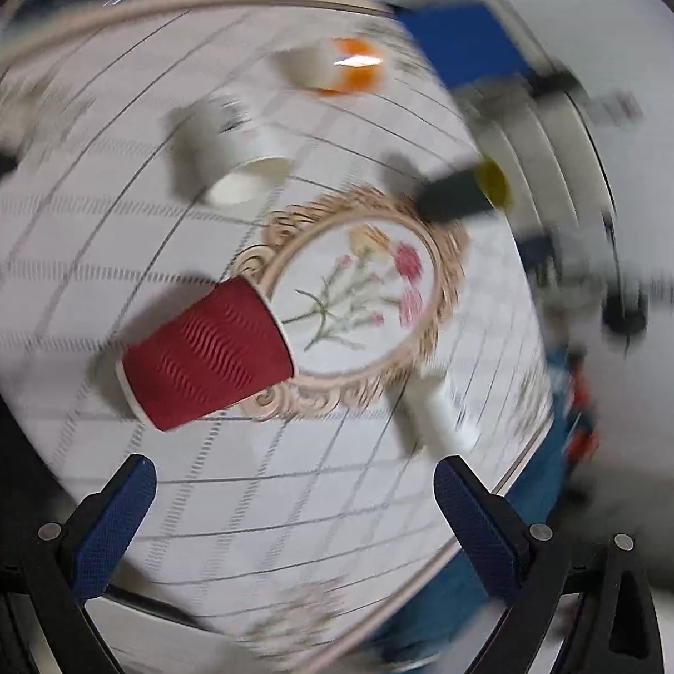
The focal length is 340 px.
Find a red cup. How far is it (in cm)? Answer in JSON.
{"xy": [223, 350], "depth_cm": 21.3}
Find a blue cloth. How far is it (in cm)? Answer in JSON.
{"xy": [440, 611], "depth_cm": 93.8}
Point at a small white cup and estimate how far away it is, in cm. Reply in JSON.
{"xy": [242, 162], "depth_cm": 21.2}
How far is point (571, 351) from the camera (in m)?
1.931
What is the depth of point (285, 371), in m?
0.230
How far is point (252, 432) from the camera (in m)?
0.304
